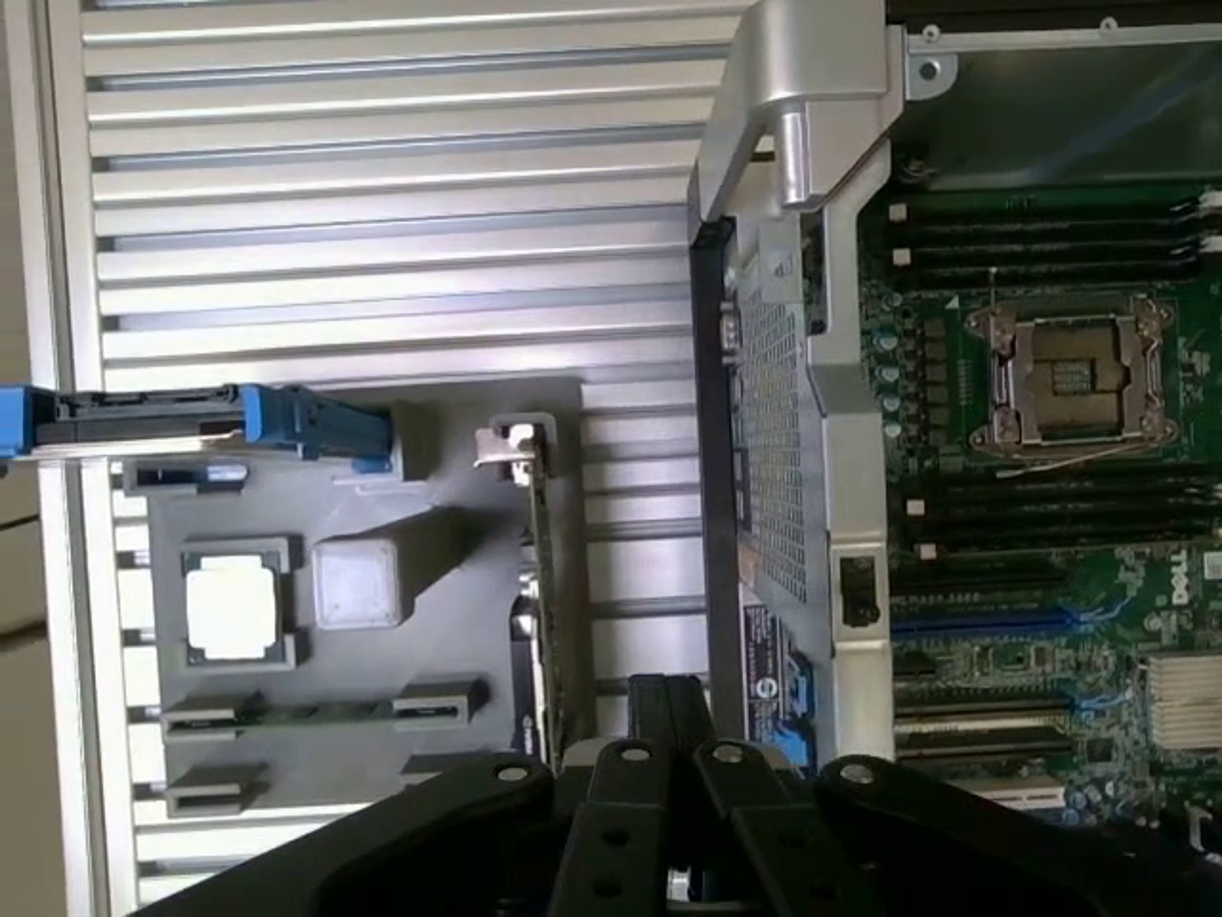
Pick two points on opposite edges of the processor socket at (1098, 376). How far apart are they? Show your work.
Physical size ≈ 8.2 cm
Edges: (990, 382), (1160, 374)
Size in the image = √((1160 − 990)² + (382 − 374)²) = 170 px
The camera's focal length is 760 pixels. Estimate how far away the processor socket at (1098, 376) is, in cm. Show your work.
Depth = focal length × physical size ÷ size in the image = 760 × 8.2 ÷ 170 = 36.7 cm
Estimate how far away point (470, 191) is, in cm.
37.6
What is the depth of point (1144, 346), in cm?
35.3
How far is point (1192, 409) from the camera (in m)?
0.36
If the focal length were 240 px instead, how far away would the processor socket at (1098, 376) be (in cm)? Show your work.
Depth = focal length × physical size ÷ size in the image = 240 × 8.2 ÷ 170 = 11.6 cm
